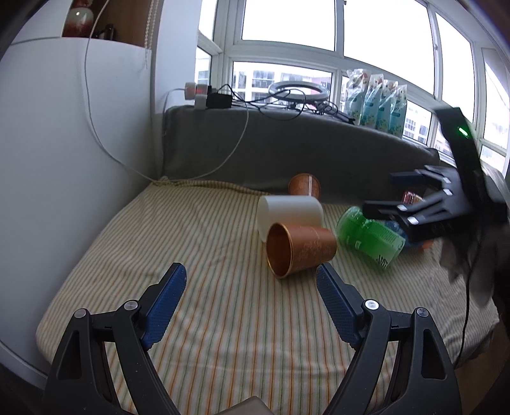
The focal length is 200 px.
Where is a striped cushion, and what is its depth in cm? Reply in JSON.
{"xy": [245, 333], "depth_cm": 18.5}
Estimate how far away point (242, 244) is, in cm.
31.7
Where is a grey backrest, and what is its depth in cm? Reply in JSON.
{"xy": [351, 160], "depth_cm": 45.8}
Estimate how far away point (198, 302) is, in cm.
21.4
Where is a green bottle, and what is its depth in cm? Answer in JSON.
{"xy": [369, 237], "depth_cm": 27.2}
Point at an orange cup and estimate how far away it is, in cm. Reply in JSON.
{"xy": [295, 248], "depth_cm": 22.7}
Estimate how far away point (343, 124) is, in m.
0.423
